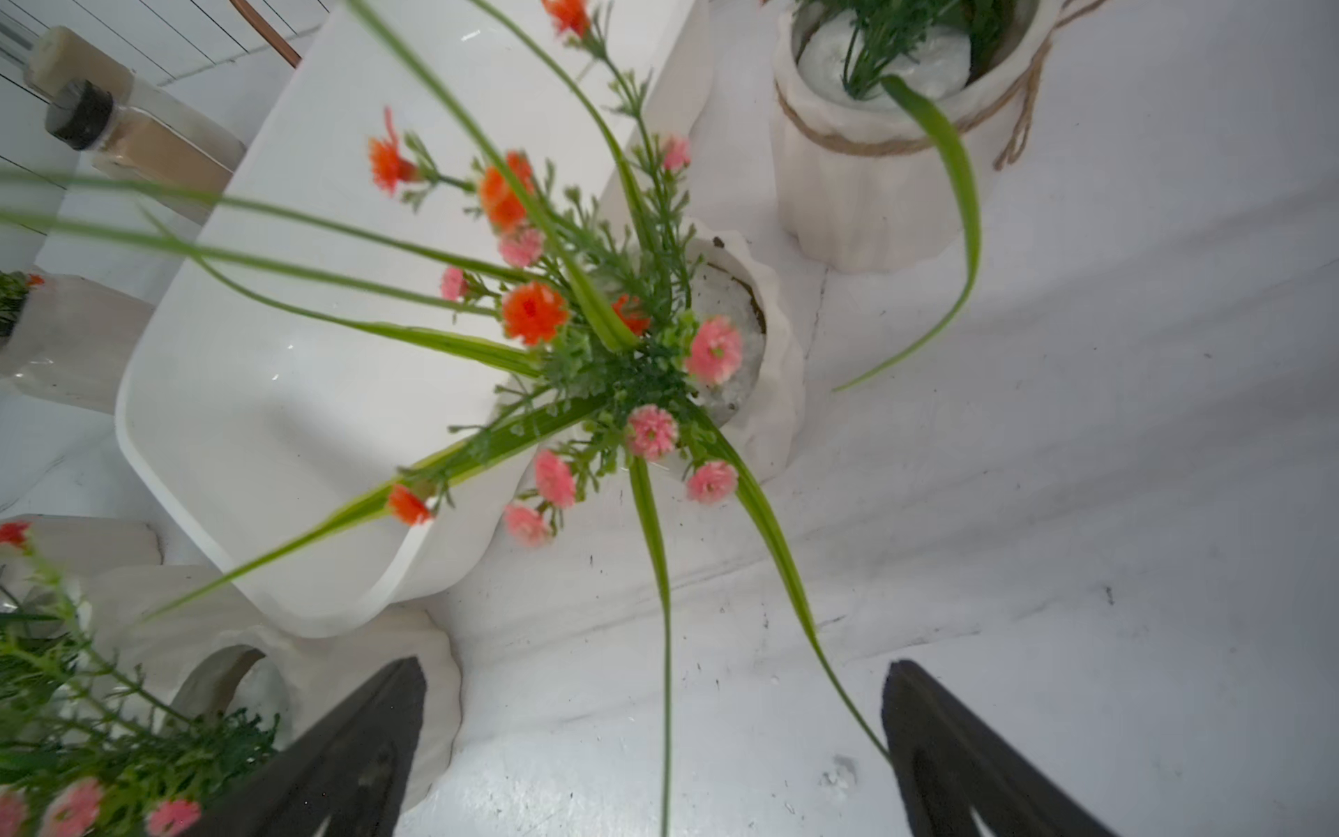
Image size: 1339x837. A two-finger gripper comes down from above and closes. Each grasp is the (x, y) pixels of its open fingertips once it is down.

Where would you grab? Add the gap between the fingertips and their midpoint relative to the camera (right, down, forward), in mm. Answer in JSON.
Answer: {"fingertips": [[759, 591], [824, 564]], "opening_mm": 28, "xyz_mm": [56, 59, 186]}

